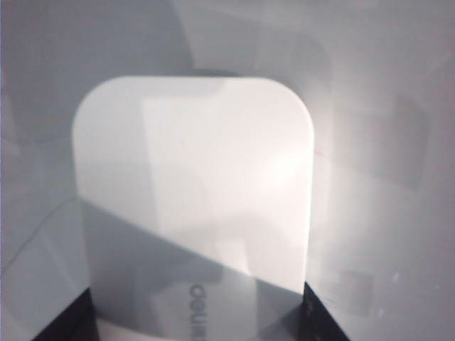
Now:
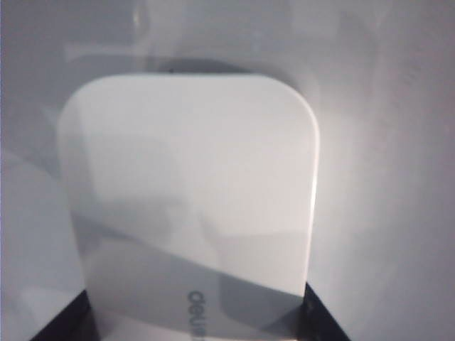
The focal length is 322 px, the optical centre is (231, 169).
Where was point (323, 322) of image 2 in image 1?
on the gripper
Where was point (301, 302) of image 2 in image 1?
on the gripper
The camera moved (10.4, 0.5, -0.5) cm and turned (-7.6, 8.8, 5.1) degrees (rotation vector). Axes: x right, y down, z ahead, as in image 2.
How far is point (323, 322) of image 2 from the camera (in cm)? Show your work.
Same point in image 1: it moves with the camera, so can't triangulate
Depth by eye ~ 8.3 cm
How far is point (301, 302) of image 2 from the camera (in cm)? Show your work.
Same point in image 1: it moves with the camera, so can't triangulate
Depth by eye ~ 9.3 cm
